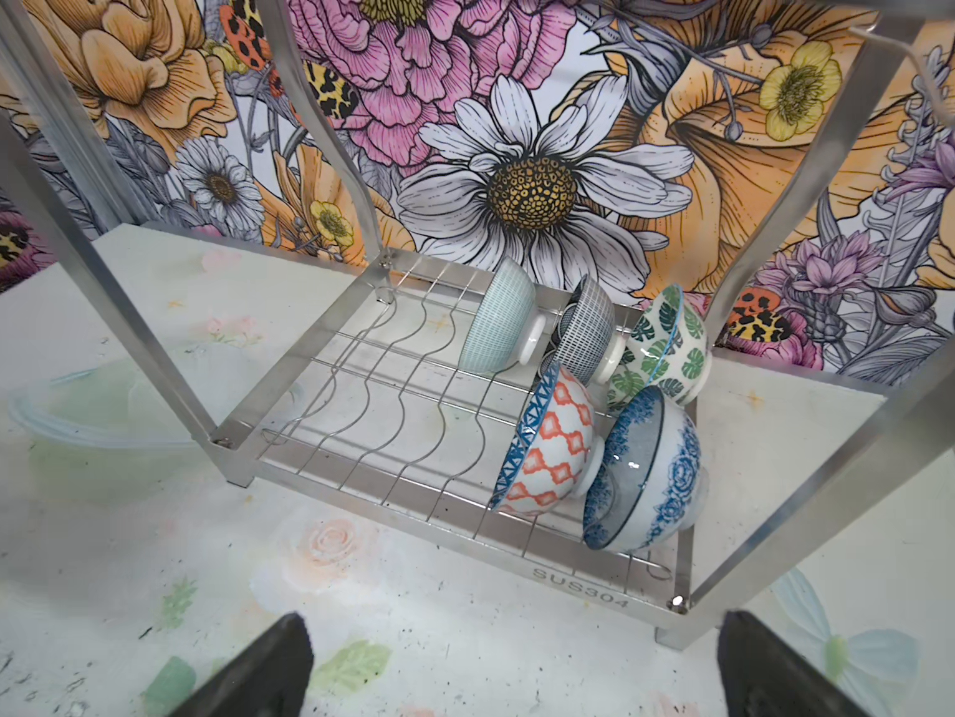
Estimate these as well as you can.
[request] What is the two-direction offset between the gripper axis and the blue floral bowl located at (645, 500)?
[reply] right: 8.0 cm and down: 7.6 cm
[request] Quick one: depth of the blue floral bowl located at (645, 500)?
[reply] 24.8 cm
